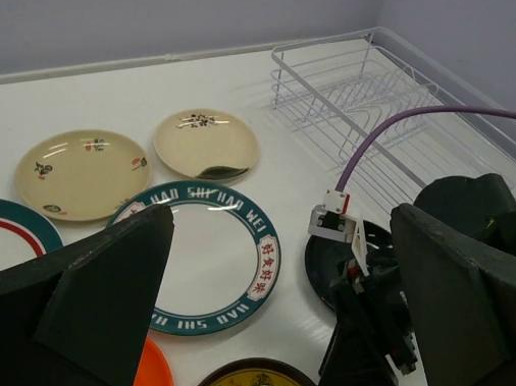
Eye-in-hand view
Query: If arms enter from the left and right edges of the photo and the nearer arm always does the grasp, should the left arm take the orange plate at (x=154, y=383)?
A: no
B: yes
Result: B: yes
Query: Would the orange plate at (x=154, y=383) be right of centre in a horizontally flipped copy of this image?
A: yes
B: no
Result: A: yes
